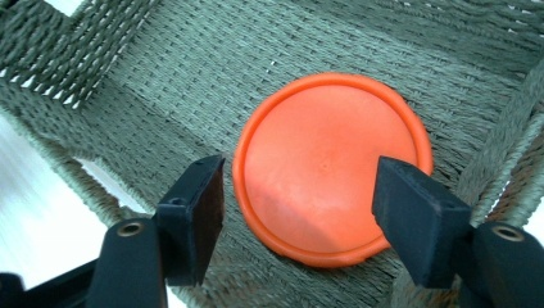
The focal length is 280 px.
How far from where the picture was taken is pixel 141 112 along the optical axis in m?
0.31

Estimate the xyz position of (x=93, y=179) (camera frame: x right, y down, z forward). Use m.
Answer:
(-0.107, 0.015, 0.166)

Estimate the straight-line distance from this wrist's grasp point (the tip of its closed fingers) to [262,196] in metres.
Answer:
0.12

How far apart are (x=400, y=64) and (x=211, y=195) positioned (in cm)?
21.4

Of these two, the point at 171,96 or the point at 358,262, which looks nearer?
the point at 358,262

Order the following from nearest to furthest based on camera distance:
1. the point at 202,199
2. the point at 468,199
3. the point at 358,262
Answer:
1. the point at 202,199
2. the point at 468,199
3. the point at 358,262

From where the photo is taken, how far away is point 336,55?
0.834 feet

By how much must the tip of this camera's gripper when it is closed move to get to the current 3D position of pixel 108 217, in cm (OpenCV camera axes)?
(-9.2, 2.6, 3.0)

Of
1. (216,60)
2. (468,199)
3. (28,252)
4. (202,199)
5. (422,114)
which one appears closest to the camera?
(202,199)

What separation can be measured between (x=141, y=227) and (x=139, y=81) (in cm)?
30.1

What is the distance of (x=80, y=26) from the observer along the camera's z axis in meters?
0.29

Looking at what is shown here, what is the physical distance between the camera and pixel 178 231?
70mm

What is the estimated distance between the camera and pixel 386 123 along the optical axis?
0.674 feet

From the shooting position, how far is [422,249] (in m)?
0.07

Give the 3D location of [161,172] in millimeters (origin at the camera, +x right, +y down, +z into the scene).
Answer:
(-112, 19, 282)

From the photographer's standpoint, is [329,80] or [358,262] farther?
[329,80]

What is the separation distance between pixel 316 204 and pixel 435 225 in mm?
143

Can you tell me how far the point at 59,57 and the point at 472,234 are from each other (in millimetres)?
369

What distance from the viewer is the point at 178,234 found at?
7.0 centimetres

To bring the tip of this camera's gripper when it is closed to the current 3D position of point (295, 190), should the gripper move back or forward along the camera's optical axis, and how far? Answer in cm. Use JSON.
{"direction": "forward", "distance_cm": 10.4}

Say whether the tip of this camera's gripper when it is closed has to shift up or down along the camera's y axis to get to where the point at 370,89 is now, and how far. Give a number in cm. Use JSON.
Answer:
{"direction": "up", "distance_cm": 5.6}

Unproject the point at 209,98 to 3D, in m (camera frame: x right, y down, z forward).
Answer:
(-0.064, -0.058, 0.289)

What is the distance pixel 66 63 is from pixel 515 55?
0.41 meters

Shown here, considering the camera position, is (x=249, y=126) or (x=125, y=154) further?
(x=125, y=154)

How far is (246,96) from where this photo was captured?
27.5 cm

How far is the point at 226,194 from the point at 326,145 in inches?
3.95

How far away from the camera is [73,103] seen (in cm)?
32.3
